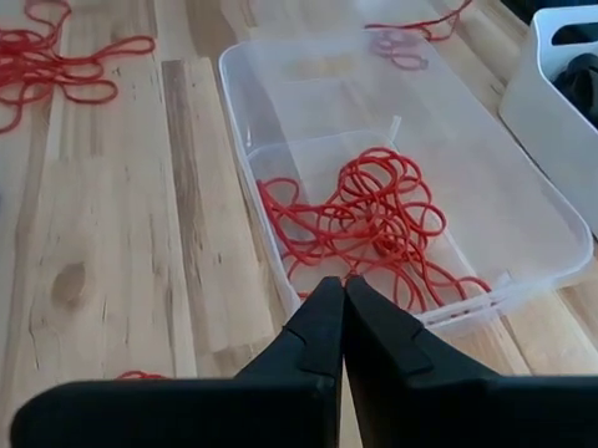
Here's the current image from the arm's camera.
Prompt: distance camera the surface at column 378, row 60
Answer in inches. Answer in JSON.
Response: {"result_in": 11.2}

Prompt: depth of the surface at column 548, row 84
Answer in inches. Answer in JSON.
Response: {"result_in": 11.3}

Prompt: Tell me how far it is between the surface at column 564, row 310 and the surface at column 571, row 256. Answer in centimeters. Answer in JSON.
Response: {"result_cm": 4.4}

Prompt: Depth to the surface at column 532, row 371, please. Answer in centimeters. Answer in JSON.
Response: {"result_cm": 21.9}

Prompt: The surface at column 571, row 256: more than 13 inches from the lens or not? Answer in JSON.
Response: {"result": false}

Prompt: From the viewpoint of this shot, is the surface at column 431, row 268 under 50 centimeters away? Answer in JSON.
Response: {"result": true}

